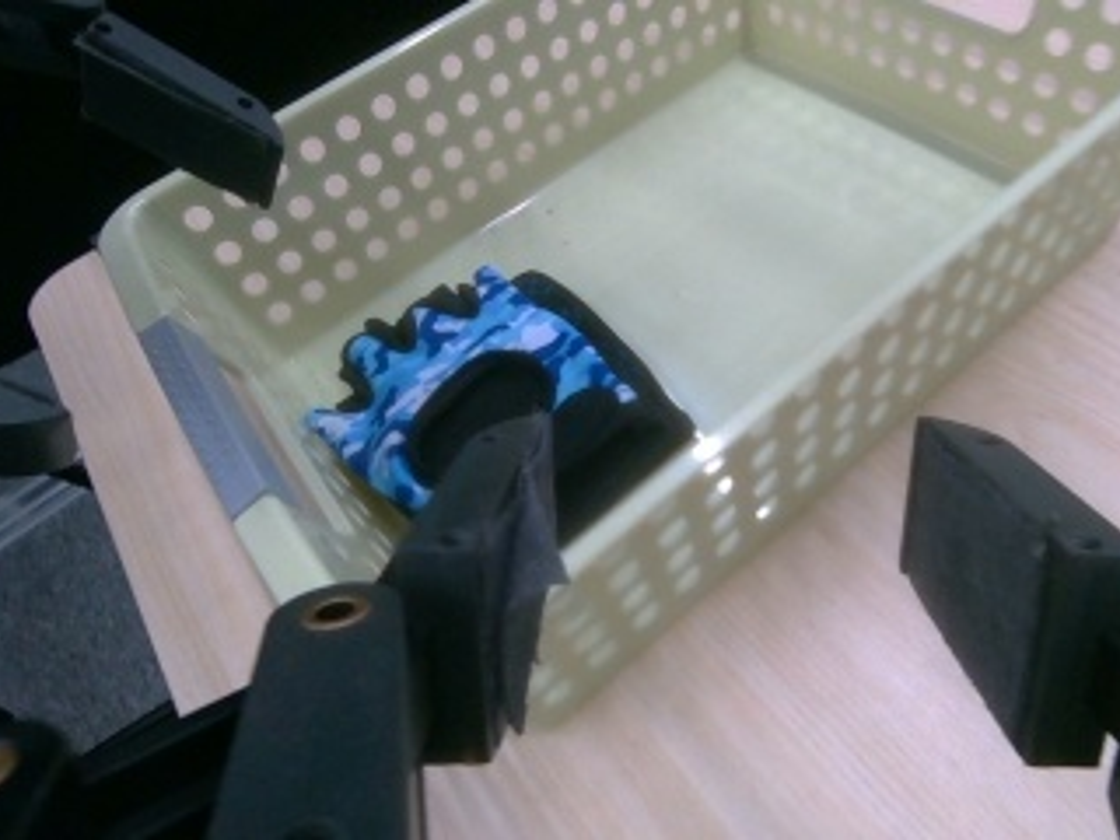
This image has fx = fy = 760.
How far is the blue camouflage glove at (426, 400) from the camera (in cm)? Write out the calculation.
Real size ≈ 8.9 cm
Opposite edges: (332, 447), (573, 327)
Apparent size = √((573 - 332)² + (447 - 327)²) = 269 px
Depth = focal length · real size / apparent size = 760 · 8.9 / 269 = 25.1 cm
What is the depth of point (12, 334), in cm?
113.2
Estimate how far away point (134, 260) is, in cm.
23.0
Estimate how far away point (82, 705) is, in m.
0.944
